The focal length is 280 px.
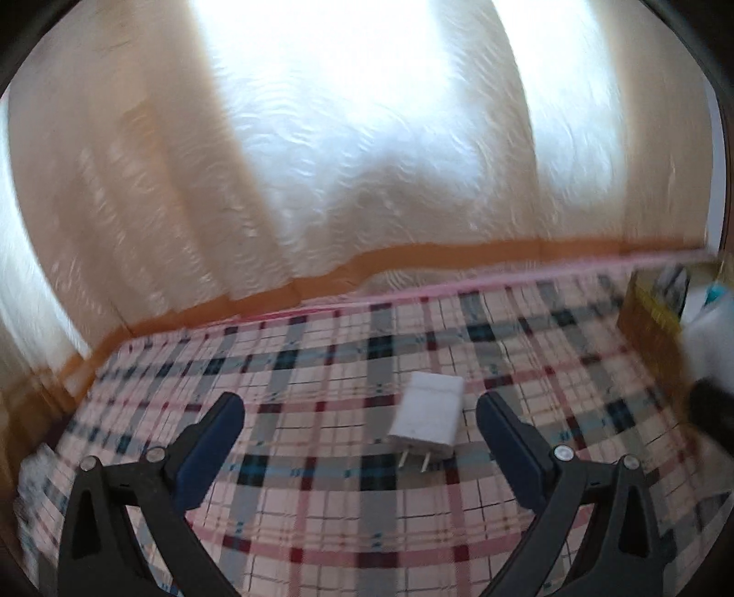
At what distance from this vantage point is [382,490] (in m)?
0.135

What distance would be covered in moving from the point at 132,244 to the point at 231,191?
0.169 m

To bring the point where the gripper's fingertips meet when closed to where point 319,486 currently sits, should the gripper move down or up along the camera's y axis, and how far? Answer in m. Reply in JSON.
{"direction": "down", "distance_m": 0.067}

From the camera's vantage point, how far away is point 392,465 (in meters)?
0.147

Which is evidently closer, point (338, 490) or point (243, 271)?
point (338, 490)

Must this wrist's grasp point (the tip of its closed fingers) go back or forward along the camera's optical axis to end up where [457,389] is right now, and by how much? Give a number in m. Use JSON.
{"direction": "forward", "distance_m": 0.027}

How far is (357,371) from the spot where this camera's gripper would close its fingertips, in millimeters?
87

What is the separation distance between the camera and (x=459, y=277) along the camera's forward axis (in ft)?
0.955

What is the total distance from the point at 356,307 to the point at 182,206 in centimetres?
21.5

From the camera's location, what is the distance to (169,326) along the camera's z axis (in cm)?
33.9

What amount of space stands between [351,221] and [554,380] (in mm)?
236

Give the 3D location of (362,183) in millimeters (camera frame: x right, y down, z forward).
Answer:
(3, -131, 260)

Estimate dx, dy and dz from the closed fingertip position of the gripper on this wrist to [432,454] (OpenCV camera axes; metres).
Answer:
(0.042, 0.045, 0.012)

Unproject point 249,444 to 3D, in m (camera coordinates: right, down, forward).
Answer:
(-0.080, 0.094, 0.177)

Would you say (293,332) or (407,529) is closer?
(407,529)

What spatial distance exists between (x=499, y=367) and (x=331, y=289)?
186mm

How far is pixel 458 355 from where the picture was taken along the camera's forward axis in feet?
0.675

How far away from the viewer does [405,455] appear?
0.496ft

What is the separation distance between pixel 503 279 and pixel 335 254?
0.580 ft

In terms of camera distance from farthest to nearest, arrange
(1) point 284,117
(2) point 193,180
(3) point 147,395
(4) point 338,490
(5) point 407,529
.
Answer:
(3) point 147,395 → (2) point 193,180 → (1) point 284,117 → (4) point 338,490 → (5) point 407,529

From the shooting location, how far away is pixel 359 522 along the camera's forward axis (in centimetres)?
12.1

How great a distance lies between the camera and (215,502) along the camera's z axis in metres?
0.138

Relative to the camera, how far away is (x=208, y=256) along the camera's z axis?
28.0 cm

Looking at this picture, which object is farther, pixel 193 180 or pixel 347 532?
pixel 193 180

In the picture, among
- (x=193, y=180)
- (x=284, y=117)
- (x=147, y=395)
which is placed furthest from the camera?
(x=147, y=395)

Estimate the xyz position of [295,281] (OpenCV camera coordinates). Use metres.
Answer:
(-0.068, -0.035, 0.293)

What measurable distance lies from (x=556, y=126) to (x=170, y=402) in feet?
1.550
